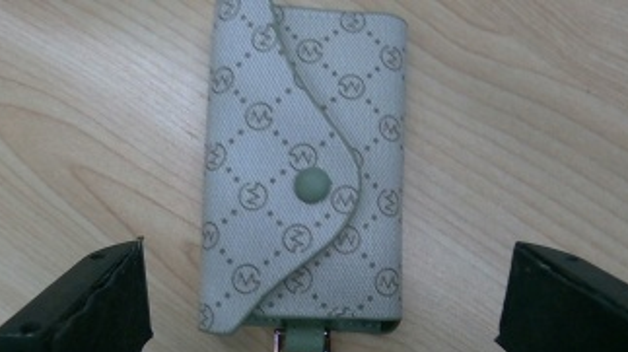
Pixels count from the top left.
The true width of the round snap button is 10 mm.
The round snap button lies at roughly 122 mm from the camera.
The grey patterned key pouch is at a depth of 122 mm.
